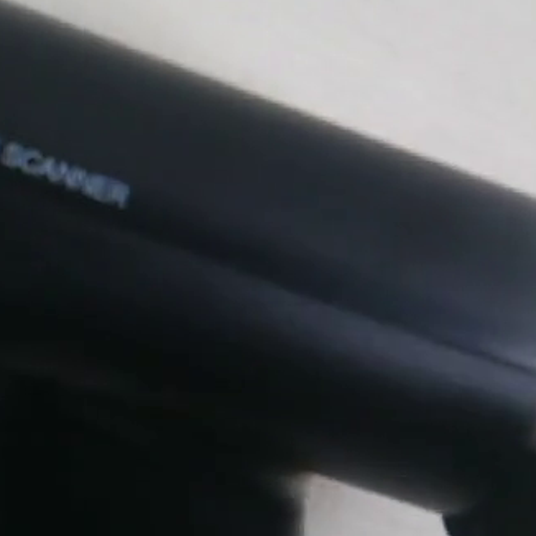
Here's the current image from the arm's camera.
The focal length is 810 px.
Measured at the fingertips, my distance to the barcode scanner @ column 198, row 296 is 5.0cm.
